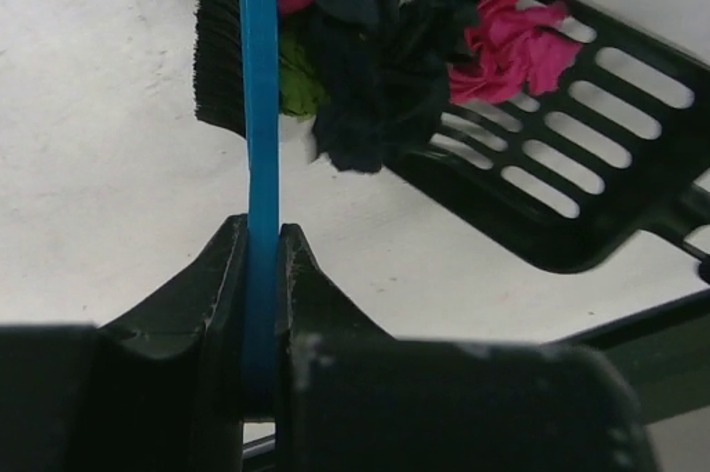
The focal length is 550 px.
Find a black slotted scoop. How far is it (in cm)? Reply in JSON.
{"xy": [518, 164], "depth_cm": 23.7}
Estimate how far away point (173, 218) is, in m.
0.27
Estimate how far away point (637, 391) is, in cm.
41.4
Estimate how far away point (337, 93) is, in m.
0.19
